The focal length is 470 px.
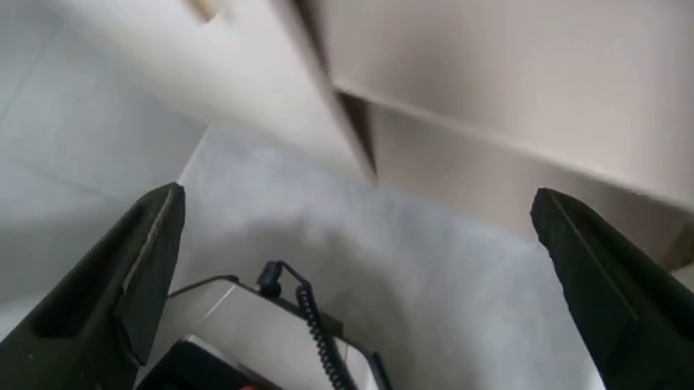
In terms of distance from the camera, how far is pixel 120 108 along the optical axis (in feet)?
2.74

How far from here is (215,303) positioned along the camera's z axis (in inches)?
26.11

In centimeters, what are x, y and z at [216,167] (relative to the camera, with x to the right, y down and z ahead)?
(-28.5, -6.0, 100.2)

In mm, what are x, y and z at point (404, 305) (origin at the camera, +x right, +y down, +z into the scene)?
(102, 199, 834)

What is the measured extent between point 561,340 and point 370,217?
15.20 inches

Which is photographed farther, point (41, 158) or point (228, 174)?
point (228, 174)

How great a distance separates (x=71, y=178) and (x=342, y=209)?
0.50 m

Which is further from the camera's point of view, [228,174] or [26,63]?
[228,174]

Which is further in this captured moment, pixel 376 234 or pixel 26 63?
pixel 376 234

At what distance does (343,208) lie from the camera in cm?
91.1

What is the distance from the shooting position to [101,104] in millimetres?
801

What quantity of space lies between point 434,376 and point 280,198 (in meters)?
0.45

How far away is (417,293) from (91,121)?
652 mm

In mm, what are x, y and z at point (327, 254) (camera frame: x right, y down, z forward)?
(-39, 115, 893)

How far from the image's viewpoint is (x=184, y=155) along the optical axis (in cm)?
100.8

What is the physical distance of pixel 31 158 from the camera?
73.2 cm

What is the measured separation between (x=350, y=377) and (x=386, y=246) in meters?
0.34

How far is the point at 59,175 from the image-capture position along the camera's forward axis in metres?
0.78

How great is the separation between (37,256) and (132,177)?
22.4 centimetres

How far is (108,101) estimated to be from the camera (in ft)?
2.65

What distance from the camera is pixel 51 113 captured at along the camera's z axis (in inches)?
28.77
